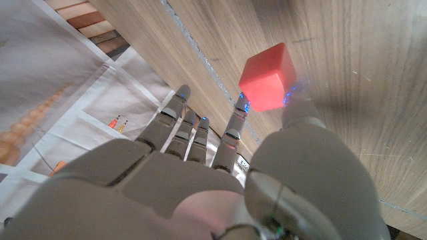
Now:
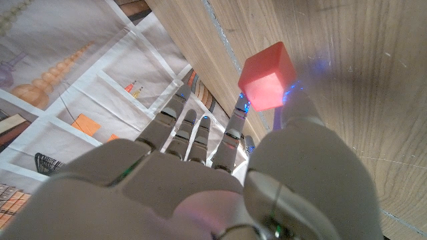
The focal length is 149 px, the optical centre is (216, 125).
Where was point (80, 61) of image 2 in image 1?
[56, 105]
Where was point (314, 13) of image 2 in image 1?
[291, 44]
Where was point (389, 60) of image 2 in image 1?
[356, 76]
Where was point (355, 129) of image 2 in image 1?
[337, 132]
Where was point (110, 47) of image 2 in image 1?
[89, 85]
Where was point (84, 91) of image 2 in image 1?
[63, 136]
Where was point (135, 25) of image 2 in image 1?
[114, 60]
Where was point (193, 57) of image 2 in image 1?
[177, 83]
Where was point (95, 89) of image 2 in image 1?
[75, 132]
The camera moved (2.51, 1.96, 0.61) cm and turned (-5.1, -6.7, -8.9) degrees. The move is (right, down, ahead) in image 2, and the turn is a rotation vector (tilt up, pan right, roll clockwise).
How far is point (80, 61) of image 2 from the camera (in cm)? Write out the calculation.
In image 1: (56, 105)
Lens distortion: small, but non-square pixels can throw off triangulation
Estimated depth ≈ 38.2 cm
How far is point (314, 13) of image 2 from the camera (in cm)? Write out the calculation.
In image 1: (291, 44)
Lens distortion: small, but non-square pixels can throw off triangulation
Estimated depth ≈ 16.7 cm
